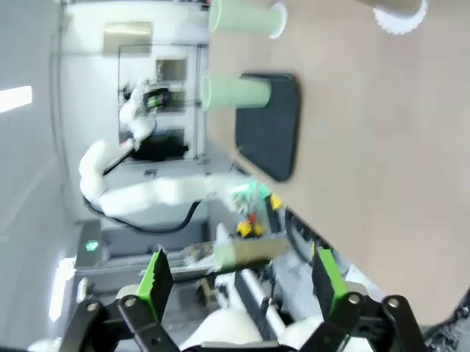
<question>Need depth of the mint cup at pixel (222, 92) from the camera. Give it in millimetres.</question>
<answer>586 millimetres</answer>
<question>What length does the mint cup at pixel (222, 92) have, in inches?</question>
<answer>6.8 inches</answer>
